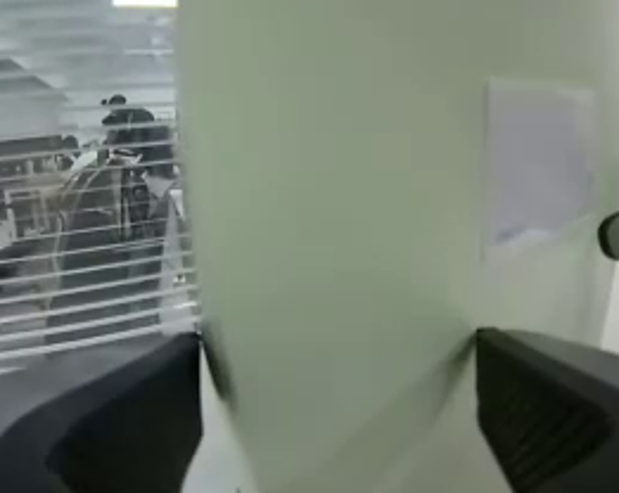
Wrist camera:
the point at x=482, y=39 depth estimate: 7 cm
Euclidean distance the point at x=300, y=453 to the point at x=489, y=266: 7 cm
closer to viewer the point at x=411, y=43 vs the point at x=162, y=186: The point at x=411, y=43
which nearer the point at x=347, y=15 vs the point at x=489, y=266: The point at x=347, y=15
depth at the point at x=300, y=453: 8 cm
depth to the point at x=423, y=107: 7 cm
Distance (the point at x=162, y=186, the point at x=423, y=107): 39 cm
